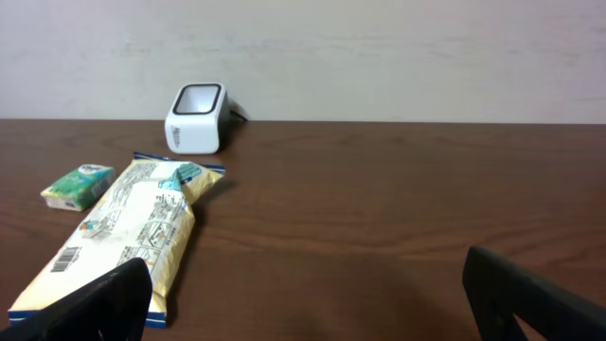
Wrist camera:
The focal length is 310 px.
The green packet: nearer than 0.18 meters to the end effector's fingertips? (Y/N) N
